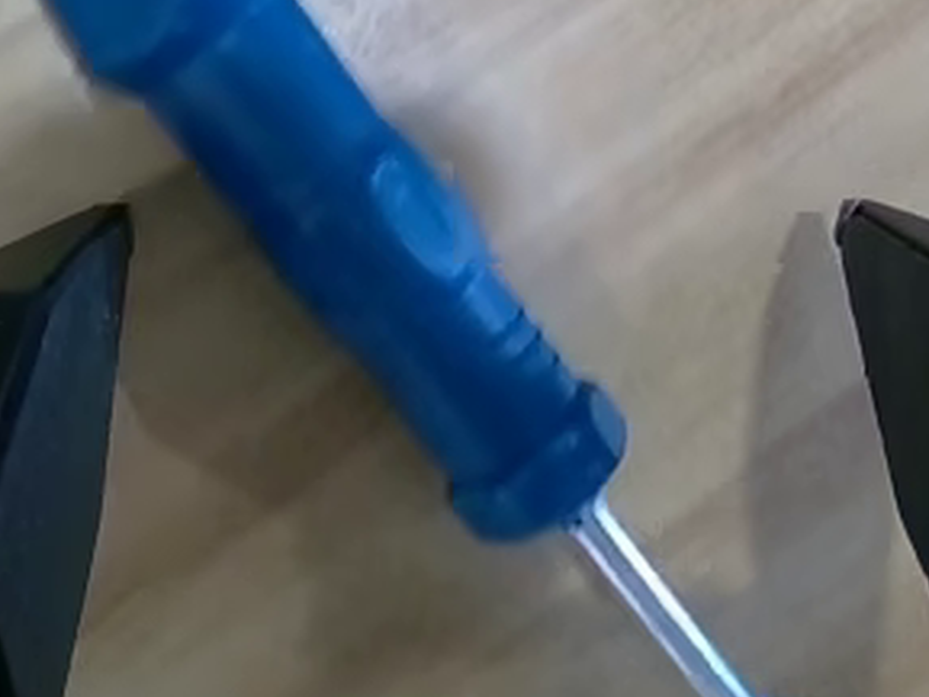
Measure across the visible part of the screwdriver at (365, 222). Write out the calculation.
True span: about 1.8 cm
Endpoints: (285, 280), (439, 170)
Span in pixels = sqrt((439 - 285)^2 + (280 - 170)^2) = 189 px
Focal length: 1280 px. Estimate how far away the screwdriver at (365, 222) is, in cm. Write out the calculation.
Distance from the camera = focal length * true span / span in pixels = 1280 * 1.8 / 189 = 12.2 cm
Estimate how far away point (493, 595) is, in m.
0.13
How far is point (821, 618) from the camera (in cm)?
13.5
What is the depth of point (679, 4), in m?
0.14
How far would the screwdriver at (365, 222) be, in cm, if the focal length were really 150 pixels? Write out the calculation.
Distance from the camera = focal length * true span / span in pixels = 150 * 1.8 / 189 = 1.4 cm
